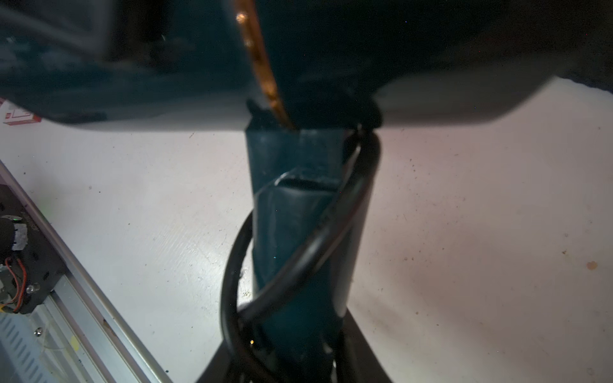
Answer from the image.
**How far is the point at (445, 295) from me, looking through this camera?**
19.9 cm

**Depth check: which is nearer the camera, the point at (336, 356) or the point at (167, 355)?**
The point at (336, 356)

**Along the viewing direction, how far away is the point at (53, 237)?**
29.7 cm

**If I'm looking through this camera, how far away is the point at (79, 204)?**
30.4 cm

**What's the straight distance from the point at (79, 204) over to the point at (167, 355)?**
23.5 cm

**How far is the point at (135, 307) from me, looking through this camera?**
25.6 cm

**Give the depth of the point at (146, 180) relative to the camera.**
29.0 cm

